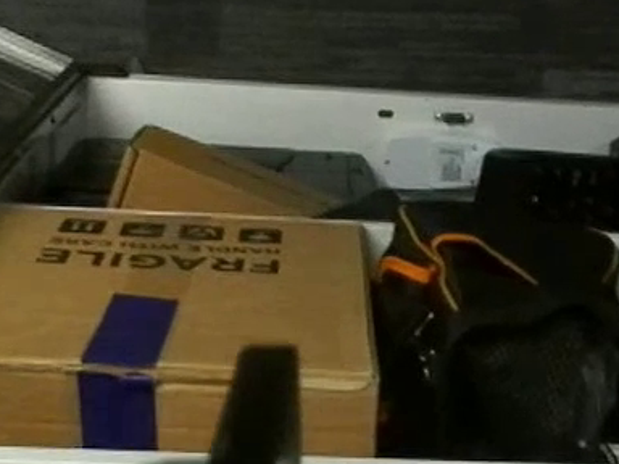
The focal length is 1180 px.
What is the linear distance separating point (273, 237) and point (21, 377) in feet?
1.001

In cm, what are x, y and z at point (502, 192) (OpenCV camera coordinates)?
(20.1, -4.1, 122.9)

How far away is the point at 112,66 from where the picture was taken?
5.182 feet

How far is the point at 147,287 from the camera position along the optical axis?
0.885 meters

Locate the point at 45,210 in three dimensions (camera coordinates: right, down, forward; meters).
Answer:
(-0.225, -0.017, 1.045)

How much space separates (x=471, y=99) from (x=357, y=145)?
16.2 cm

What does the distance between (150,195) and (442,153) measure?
0.471 meters

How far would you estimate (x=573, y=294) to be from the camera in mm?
859

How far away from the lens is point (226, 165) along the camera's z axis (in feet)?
4.006

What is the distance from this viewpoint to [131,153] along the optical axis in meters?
1.179

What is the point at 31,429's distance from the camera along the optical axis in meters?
0.764

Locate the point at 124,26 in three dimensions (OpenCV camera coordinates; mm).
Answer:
(-252, -281, 1691)

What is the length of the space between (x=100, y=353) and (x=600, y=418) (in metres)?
0.375

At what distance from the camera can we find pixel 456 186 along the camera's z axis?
148.6 cm

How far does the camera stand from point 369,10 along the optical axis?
1665mm

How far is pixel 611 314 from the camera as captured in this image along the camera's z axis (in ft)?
2.863

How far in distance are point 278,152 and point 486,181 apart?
1.145 feet

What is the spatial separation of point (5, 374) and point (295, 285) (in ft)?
0.782
